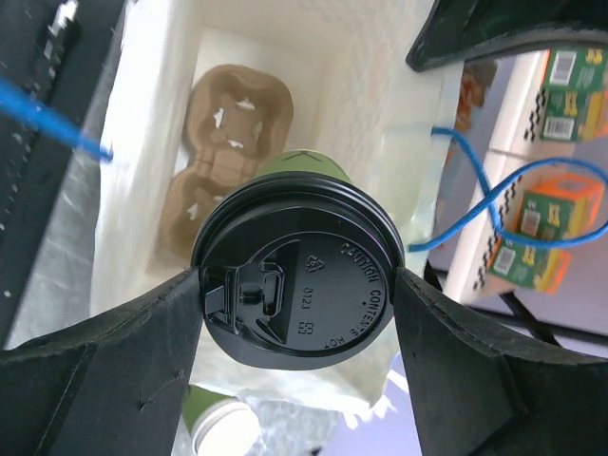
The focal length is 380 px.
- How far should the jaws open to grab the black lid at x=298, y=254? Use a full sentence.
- The true width of the black lid at x=298, y=254 is 7 centimeters.
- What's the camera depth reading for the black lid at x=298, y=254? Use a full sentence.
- Looking through the camera, the black lid at x=298, y=254 is about 14 centimeters away.
